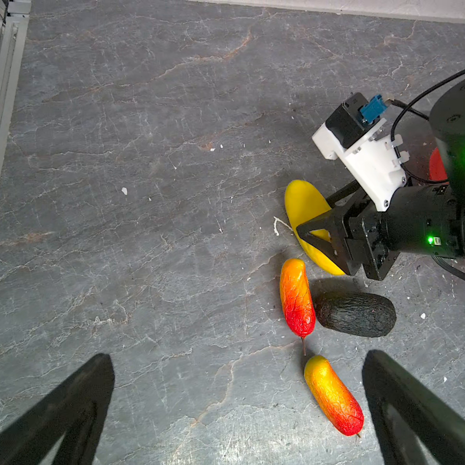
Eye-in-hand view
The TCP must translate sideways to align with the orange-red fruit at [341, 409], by 4 inches to the right.
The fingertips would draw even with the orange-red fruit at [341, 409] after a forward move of 4 inches.
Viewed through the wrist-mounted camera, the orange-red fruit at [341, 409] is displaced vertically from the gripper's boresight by 8 inches down.
